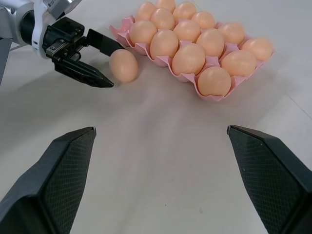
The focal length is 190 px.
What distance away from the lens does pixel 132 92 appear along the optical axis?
10.81 inches

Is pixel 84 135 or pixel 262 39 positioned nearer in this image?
pixel 84 135

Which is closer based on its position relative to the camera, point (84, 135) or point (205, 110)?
point (84, 135)

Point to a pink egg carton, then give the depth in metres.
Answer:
(181,76), 0.258 metres

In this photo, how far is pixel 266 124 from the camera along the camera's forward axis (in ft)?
0.769

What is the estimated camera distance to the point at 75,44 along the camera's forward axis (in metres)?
0.249

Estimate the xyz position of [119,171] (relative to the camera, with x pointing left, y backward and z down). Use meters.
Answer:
(0.035, -0.203, 0.057)

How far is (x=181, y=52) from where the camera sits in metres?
0.254

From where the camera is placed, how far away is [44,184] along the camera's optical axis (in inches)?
2.24

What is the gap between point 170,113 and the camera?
0.247m

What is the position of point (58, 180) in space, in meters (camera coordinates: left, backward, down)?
(0.031, -0.062, 0.021)

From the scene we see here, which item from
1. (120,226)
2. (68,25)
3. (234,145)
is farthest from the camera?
(68,25)

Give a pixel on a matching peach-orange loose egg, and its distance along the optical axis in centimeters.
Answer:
(123, 65), 26.2 centimeters

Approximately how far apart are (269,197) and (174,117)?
17.7cm

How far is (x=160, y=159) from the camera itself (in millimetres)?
210

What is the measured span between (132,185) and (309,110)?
244 mm

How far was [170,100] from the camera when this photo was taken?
261 millimetres

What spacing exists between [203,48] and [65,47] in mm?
179

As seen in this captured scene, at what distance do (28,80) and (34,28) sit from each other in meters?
0.099
